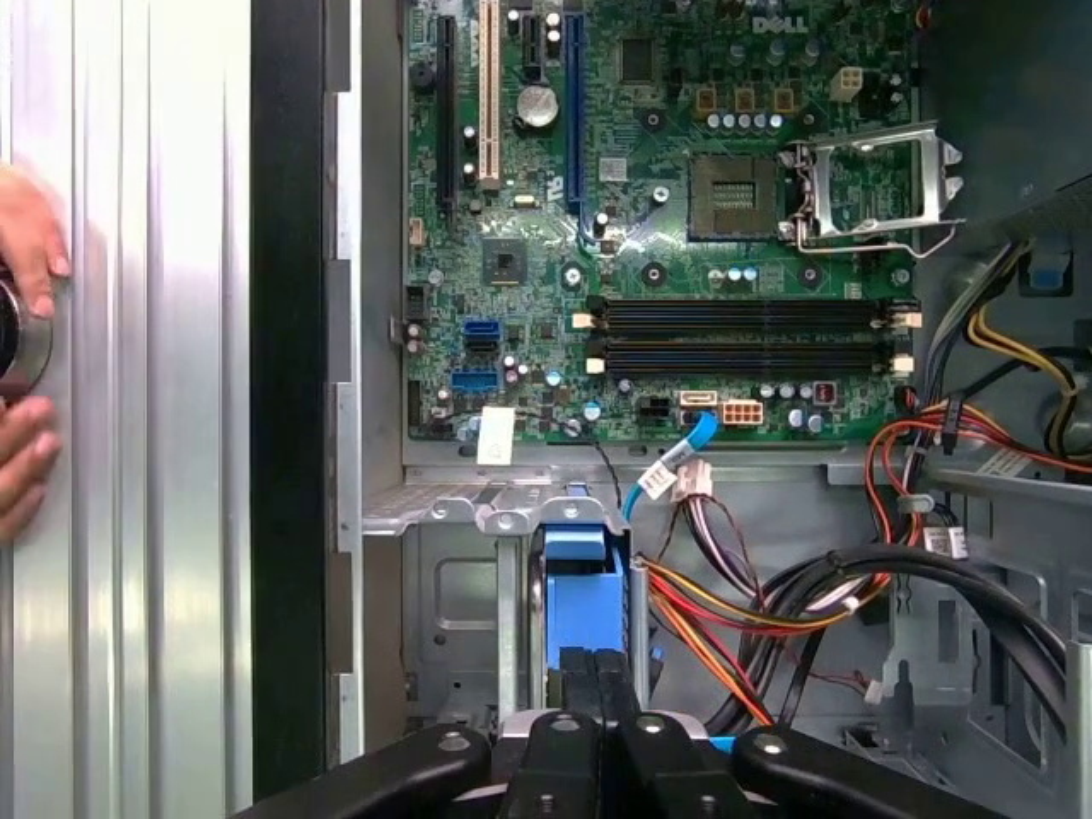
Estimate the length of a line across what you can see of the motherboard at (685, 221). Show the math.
Physical size ≈ 23.3 cm
Opposite edges: (408, 221), (917, 221)
Size in pixels = 917 − 408 = 509 px
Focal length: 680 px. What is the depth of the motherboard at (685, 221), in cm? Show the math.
Distance = focal length × physical size / size in pixels = 680 × 23.3 / 509 = 31.1 cm
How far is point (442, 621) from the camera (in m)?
0.339
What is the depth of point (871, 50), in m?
0.321
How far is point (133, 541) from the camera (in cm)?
34.6
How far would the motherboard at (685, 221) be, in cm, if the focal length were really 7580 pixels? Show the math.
Distance = focal length × physical size / size in pixels = 7580 × 23.3 / 509 = 347.0 cm
